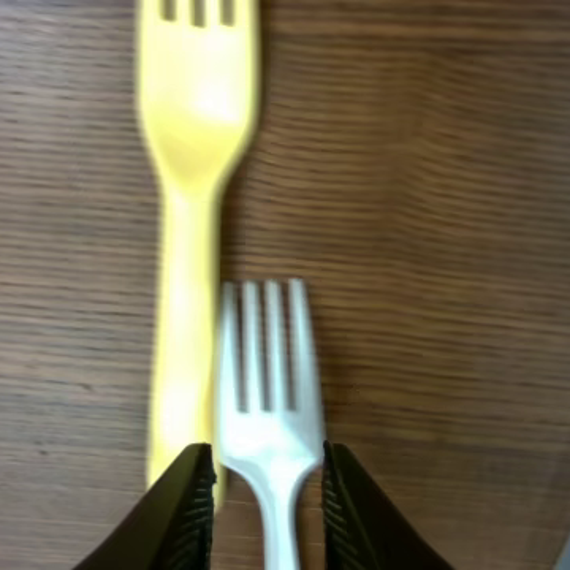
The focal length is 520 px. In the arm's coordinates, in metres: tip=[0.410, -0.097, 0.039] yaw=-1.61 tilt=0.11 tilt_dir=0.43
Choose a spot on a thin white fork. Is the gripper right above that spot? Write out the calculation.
Thin white fork: at (268, 426)
Spot straight below the gripper: (275, 367)
Error right in the picture ≈ -0.001 m
Error up in the picture ≈ -0.014 m
Picture right, in the arm's axes = (cos(yaw), sin(yaw)) = (cos(-1.61), sin(-1.61)) = (-0.039, -0.999)
Picture up, in the arm's axes = (-sin(yaw), cos(yaw)) = (0.999, -0.039)
Move = error right × picture right + error up × picture up = -0.001 × (-0.039, -0.999) + (-0.014) × (0.999, -0.039) = (-0.014, 0.002) m
Goal = tip + move = (0.410, -0.097) + (-0.014, 0.002) = (0.396, -0.095) m
Length of the move = √((-0.014)² + 0.002²) = 0.014 m
Lined up (within 0.02 m)? 0.014 < 0.02, so yes
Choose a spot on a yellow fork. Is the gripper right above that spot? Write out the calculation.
Yellow fork: at (198, 34)
Spot straight below the gripper: (275, 367)
Error right in the picture ≈ -0.017 m
Error up in the picture ≈ 0.076 m
Picture right, in the arm's axes = (cos(yaw), sin(yaw)) = (cos(-1.61), sin(-1.61)) = (-0.039, -0.999)
Picture up, in the arm's axes = (-sin(yaw), cos(yaw)) = (0.999, -0.039)
Move = error right × picture right + error up × picture up = -0.017 × (-0.039, -0.999) + 0.076 × (0.999, -0.039) = (0.077, 0.014) m
Goal = tip + move = (0.410, -0.097) + (0.077, 0.014) = (0.487, -0.083) m
Length of the move = √(0.077² + 0.014²) = 0.078 m
Lined up (within 0.02 m)? 0.078 ≥ 0.02, so no
